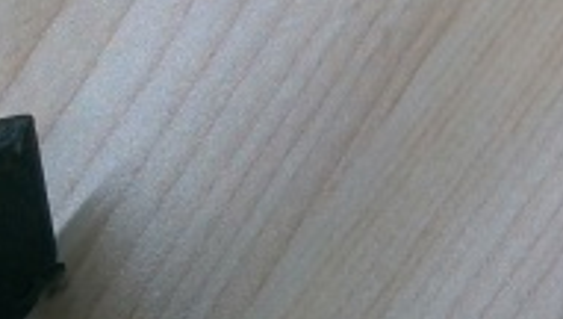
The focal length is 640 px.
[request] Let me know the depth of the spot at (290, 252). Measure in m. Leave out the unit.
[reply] 0.102
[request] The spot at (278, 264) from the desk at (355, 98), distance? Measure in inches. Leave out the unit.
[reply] 1.2
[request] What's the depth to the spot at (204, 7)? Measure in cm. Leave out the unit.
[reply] 11.7
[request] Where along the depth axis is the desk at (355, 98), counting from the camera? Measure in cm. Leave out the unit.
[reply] 10.9
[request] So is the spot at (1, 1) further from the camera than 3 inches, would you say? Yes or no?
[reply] Yes
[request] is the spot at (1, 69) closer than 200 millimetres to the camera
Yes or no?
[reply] Yes
